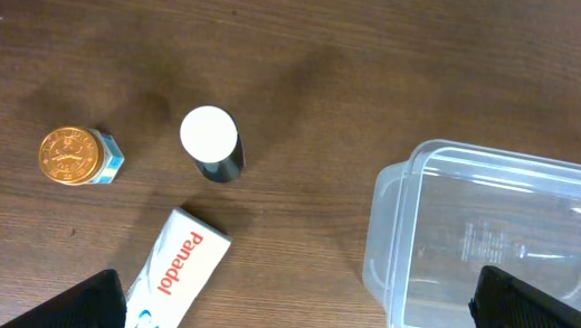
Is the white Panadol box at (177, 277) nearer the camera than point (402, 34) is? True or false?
True
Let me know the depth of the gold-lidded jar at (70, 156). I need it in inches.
About 9.7 inches
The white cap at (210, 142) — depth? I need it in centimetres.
About 19.9 centimetres
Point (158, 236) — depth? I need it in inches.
About 11.7 inches
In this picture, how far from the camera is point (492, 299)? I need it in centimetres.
About 8.6 centimetres
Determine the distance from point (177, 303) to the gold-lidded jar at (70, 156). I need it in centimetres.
About 12.7 centimetres
